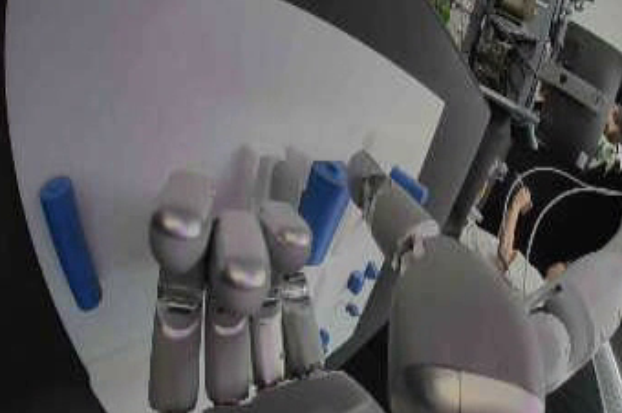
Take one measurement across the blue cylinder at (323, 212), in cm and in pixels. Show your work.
True size ≈ 2.6 cm
Edges: (301, 205), (340, 218)
Apparent size = √((340 − 301)² + (218 − 205)²) = 41 px
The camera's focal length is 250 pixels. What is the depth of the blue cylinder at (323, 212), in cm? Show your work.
Depth = focal length × true size / apparent size = 250 × 2.6 / 41 = 15.9 cm
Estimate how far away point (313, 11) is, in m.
0.11
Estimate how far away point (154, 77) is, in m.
0.08
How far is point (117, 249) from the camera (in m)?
0.09
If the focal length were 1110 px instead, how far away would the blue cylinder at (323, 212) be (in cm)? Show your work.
Depth = focal length × true size / apparent size = 1110 × 2.6 / 41 = 70.4 cm
